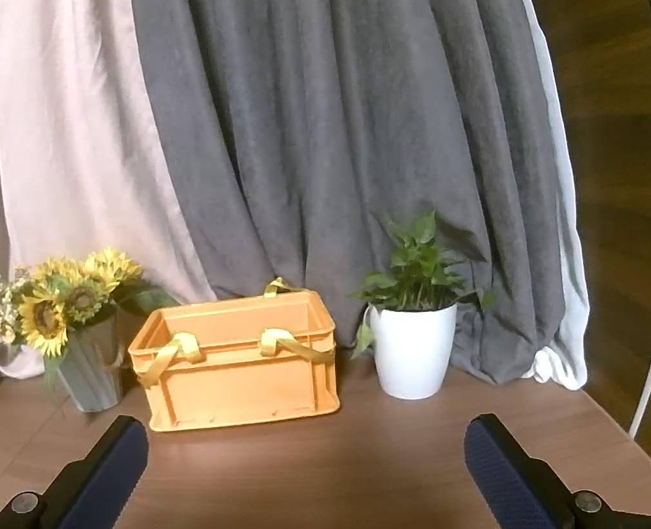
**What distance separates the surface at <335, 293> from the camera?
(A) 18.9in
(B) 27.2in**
B

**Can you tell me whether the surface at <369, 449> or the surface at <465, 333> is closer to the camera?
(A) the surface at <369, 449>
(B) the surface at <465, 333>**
A

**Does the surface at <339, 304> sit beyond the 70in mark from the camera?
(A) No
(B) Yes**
A

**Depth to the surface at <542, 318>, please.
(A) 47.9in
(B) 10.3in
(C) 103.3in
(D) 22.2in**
D

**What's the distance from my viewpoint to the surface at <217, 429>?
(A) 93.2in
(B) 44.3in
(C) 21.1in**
C

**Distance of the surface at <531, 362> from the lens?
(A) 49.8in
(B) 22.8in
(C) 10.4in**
B

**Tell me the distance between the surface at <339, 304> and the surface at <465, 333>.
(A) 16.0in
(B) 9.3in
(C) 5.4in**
B

